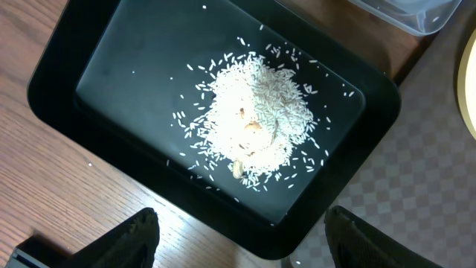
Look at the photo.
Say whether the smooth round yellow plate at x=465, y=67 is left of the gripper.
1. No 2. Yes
1. No
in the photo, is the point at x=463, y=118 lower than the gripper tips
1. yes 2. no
2. no
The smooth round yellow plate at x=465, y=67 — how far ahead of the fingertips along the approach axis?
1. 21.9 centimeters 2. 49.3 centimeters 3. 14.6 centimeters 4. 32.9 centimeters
3. 14.6 centimeters
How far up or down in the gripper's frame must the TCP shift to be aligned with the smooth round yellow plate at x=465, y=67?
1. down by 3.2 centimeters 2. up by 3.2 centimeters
2. up by 3.2 centimeters
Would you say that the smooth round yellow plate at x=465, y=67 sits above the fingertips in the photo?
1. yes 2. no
1. yes
